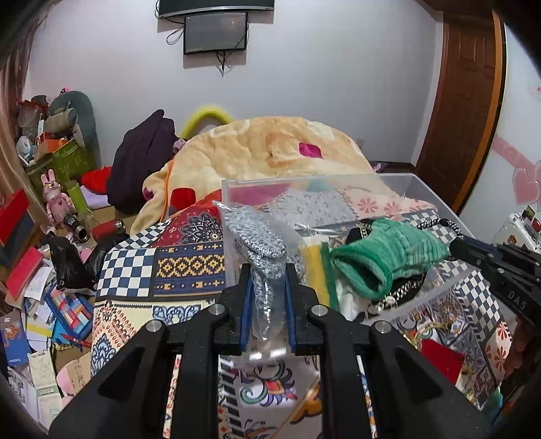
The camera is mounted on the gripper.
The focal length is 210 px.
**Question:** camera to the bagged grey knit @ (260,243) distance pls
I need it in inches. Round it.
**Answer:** 5 inches.

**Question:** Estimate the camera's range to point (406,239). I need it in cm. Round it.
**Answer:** 15 centimetres.

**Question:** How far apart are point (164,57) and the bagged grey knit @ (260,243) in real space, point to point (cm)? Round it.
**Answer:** 150 centimetres.

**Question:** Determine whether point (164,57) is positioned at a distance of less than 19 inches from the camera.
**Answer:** No.

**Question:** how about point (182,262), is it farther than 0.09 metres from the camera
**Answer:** Yes.

